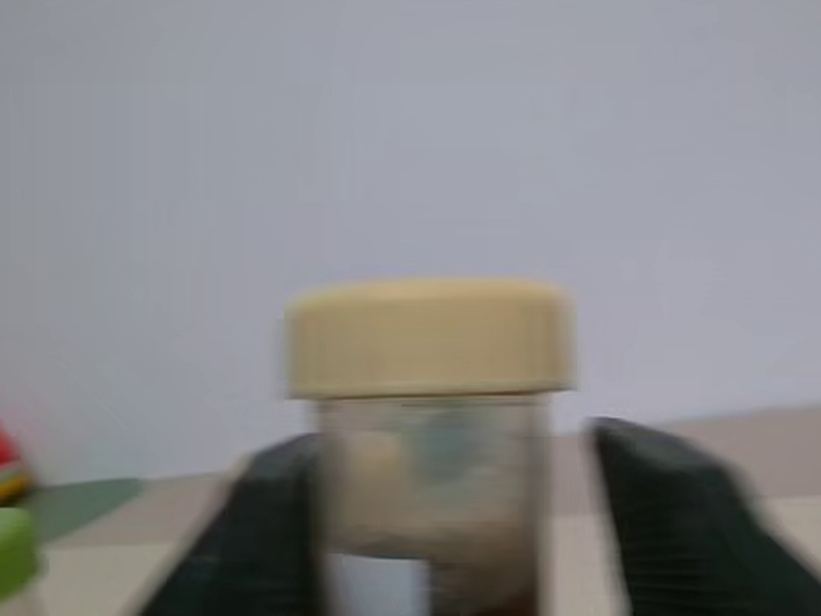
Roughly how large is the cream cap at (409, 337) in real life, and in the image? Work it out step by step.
Physical span ≈ 3.5 cm
Endpoints: (290, 341), (570, 333)
Span in the image = √((570 − 290)² + (341 − 333)²) = 280 px
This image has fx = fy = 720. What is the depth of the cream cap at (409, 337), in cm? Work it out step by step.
Distance = focal length × physical span ÷ span in the image = 720 × 3.5 ÷ 280 = 9.0 cm
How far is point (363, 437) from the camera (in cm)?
8.6
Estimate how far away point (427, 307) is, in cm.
8.2
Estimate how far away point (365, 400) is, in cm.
8.6
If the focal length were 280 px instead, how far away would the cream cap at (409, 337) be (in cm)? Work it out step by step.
Distance = focal length × physical span ÷ span in the image = 280 × 3.5 ÷ 280 = 3.5 cm
